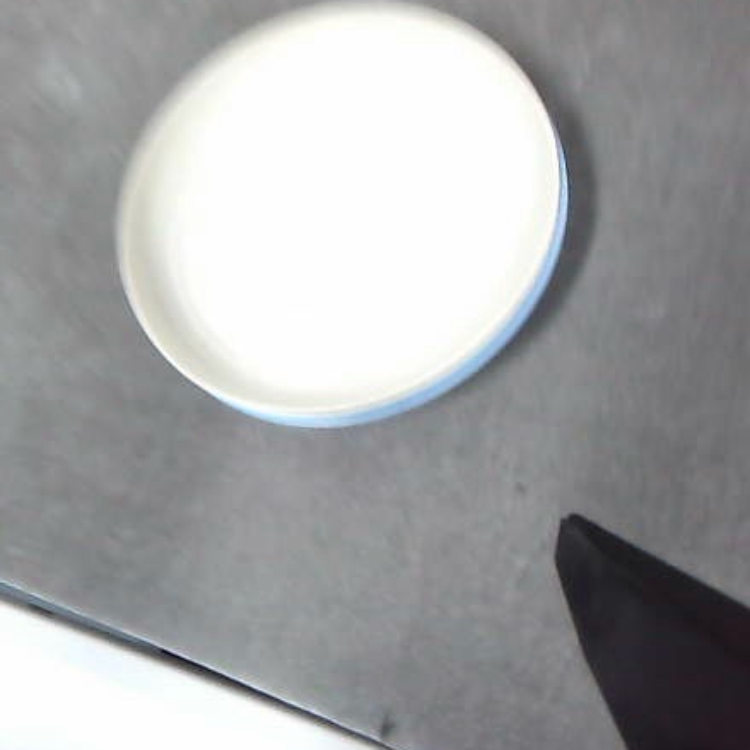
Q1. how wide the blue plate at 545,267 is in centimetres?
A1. 20.4 cm

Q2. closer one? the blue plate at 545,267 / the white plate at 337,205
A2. The blue plate

